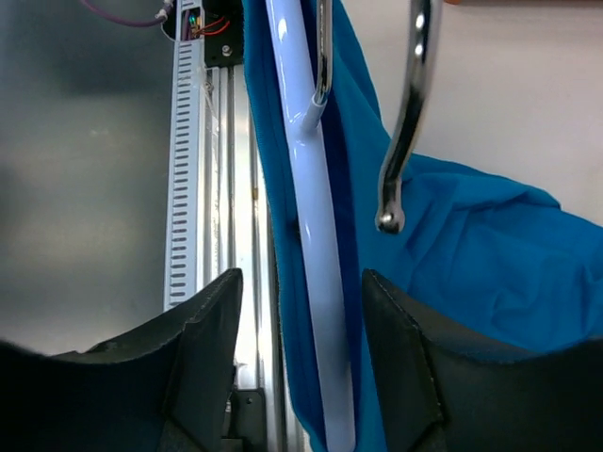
Give the pixel coordinates of the fabric.
(490, 255)
The surface at (187, 16) — depth? Reply in plain English.
About 21.1 inches from the camera.
Looking at this photo, what's the depth of the surface at (233, 217)? Reply in plain English.
It's roughly 17.5 inches from the lens.
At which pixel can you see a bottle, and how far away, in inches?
There isn't a bottle in this view.
